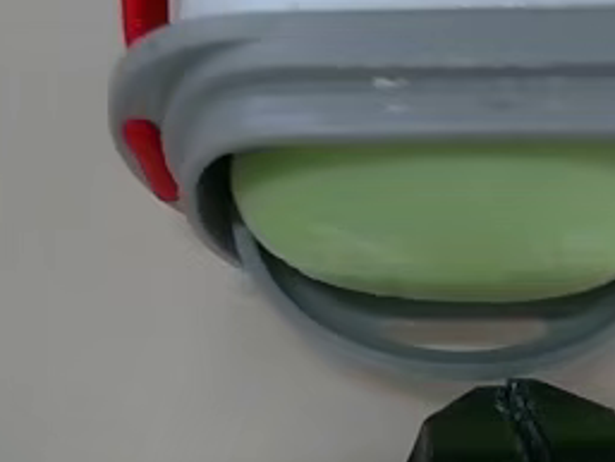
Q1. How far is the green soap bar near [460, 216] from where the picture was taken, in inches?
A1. 3.7 inches.

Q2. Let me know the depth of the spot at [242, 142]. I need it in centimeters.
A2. 9.3 centimeters.

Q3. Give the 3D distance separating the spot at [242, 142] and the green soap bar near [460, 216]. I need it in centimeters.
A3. 2.3 centimeters.

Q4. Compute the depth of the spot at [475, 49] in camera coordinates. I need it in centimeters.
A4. 9.0 centimeters.

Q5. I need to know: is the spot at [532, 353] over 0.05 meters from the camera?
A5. Yes.

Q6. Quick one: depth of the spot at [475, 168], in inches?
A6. 3.7 inches.

